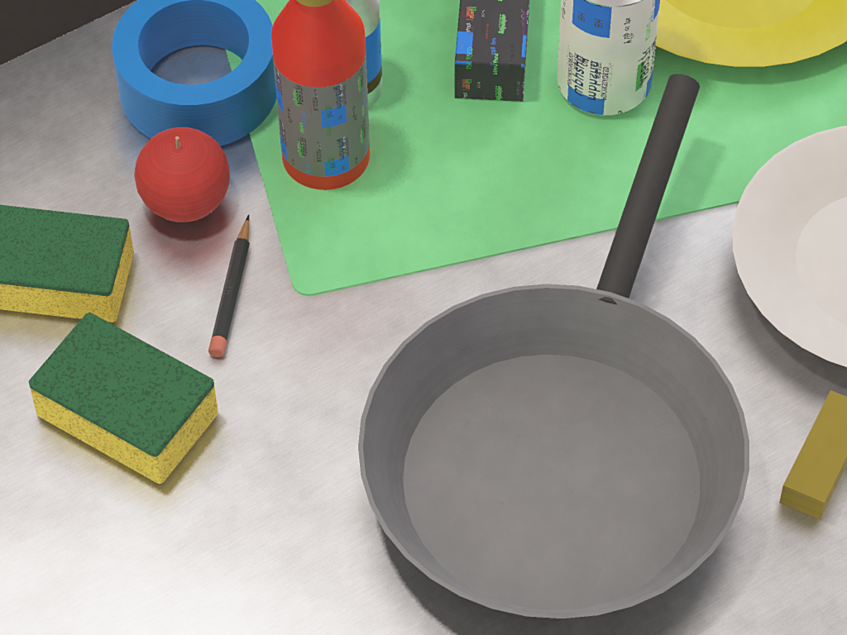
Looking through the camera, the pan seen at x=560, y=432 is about 5.3ft away.
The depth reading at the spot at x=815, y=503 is 5.1ft.
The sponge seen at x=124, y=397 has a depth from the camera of 5.2ft.
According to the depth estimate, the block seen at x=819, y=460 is 5.2ft from the camera.
